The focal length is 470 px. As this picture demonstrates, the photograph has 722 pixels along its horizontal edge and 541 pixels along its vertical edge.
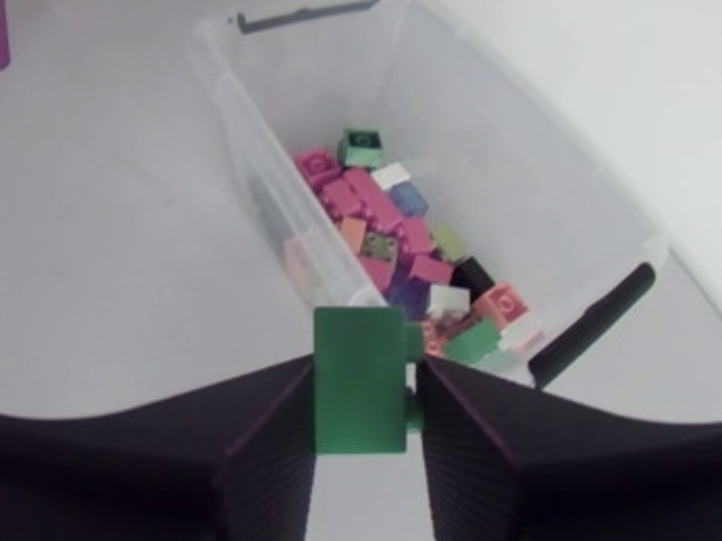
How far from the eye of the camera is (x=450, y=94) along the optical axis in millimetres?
337

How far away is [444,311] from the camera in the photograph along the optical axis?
357 mm

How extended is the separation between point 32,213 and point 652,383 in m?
0.616

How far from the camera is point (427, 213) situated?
41.8cm

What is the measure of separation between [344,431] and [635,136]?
528 millimetres

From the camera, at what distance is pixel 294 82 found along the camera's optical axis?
349mm

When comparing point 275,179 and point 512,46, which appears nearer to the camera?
point 275,179

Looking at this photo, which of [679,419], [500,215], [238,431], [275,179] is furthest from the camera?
[679,419]

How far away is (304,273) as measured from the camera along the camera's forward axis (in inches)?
13.01

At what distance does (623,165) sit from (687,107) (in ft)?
0.399

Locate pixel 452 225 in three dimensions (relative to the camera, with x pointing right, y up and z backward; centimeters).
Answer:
(7.8, 3.8, -39.9)

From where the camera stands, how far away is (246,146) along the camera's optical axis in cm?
23.7

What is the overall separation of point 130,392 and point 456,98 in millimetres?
330

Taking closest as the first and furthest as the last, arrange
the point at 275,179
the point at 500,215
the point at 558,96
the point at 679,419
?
the point at 275,179
the point at 500,215
the point at 679,419
the point at 558,96

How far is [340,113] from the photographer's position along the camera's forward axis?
40.3 centimetres

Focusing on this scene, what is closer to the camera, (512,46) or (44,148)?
(44,148)

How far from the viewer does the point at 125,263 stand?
362 millimetres

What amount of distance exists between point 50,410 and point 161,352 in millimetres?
104

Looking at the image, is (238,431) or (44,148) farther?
(44,148)

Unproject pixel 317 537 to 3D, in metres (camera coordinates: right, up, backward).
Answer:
(-0.032, -0.188, -0.294)

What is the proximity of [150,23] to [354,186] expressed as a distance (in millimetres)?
383

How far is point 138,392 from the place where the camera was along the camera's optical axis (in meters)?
0.317

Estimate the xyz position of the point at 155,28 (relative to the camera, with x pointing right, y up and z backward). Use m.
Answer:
(-0.267, 0.305, -0.507)
